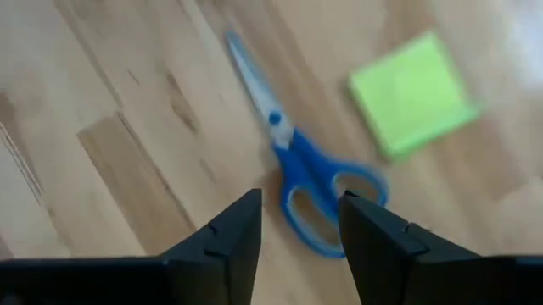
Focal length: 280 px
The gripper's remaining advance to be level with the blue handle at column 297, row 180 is 0.10 m.
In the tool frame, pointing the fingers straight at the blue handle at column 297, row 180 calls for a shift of 0.01 m to the right and 0.04 m down.
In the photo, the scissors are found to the right of the gripper.
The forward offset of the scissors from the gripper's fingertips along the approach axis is 0.10 m.
